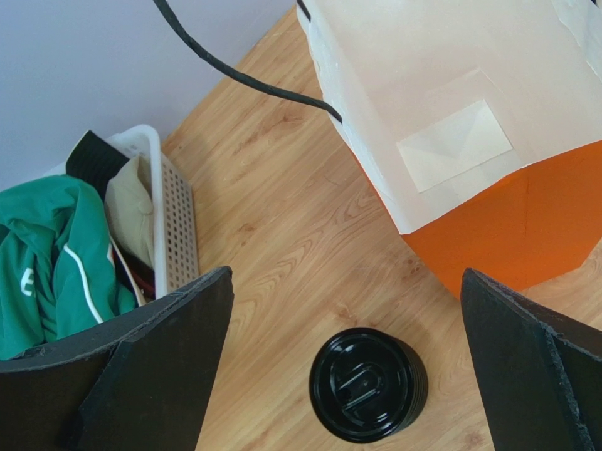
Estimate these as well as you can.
Input: The lid at (363, 378): left or right of the hand? Return JSON.
Output: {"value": "right"}
Input: How far away along the pointing direction is the orange paper bag at (505, 99) from the gripper fingertips in millimetres? Return JSON.
Output: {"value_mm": 299}
Input: so is the orange paper bag at (505, 99) left of the tool tip or what
Return JSON.
Output: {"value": false}
